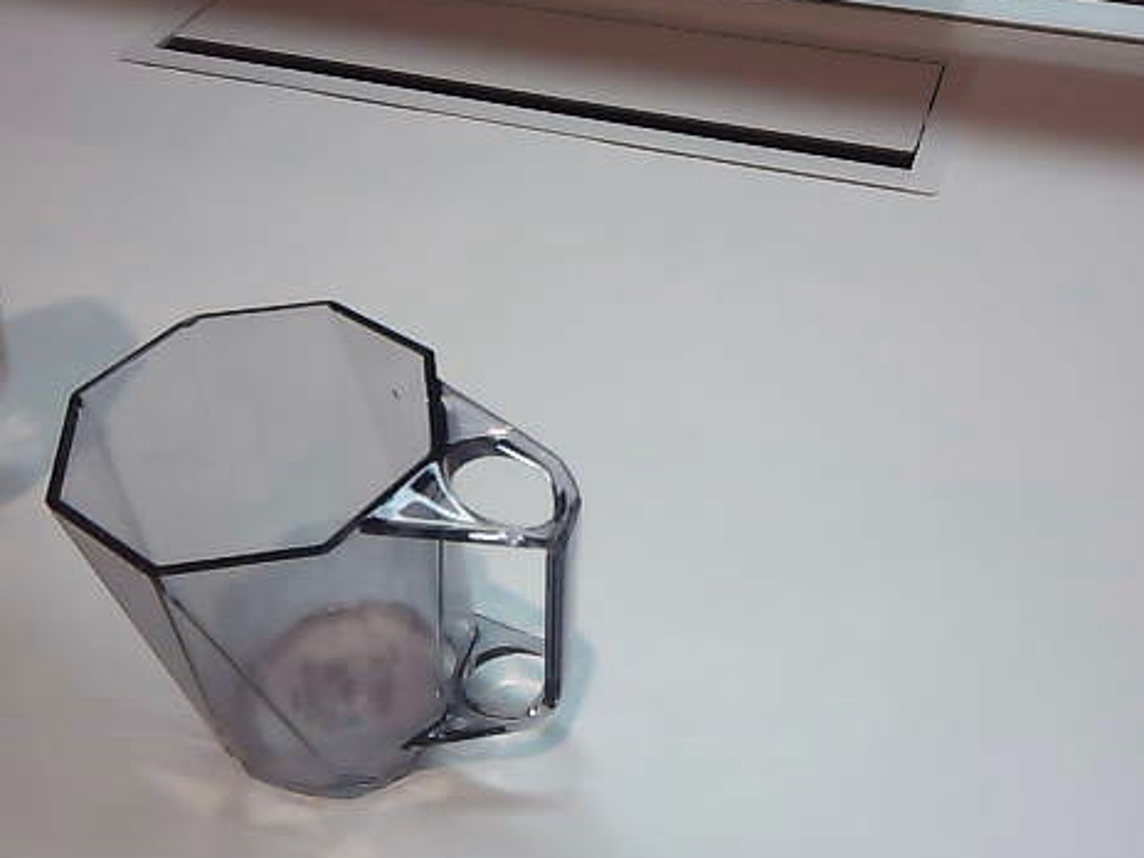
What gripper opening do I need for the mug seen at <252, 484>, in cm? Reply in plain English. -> Somewhere near 8.9 centimeters.
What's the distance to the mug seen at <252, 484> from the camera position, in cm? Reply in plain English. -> That's 27.6 centimeters.
